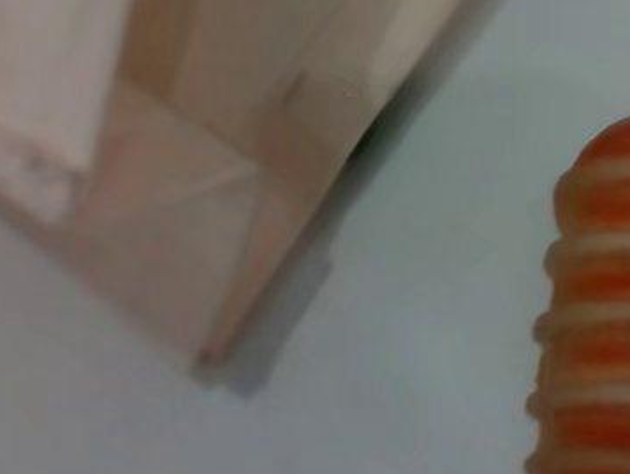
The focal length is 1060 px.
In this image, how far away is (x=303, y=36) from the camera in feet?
0.99

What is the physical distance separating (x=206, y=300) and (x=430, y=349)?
0.06 m

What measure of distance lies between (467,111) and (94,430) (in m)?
0.13

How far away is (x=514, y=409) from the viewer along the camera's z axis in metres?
0.26

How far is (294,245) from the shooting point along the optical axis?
29.6cm

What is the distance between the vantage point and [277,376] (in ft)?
0.93

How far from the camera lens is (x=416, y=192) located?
0.956ft

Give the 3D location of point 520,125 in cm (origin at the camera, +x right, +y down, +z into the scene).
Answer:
(5.6, -3.1, 29.0)

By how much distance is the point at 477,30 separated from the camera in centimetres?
30.4

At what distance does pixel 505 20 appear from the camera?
0.993 ft

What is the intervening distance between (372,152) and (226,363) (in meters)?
0.07

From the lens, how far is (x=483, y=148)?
290mm

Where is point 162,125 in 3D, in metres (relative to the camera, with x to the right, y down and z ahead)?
(-0.039, -0.029, 0.279)

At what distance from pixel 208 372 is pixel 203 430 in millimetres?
15

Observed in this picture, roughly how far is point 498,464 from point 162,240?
105 mm

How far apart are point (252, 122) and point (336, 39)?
0.03 metres

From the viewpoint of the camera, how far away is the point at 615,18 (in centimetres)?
29.3

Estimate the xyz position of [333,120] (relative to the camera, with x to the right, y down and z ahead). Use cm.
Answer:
(0.5, -3.2, 29.1)
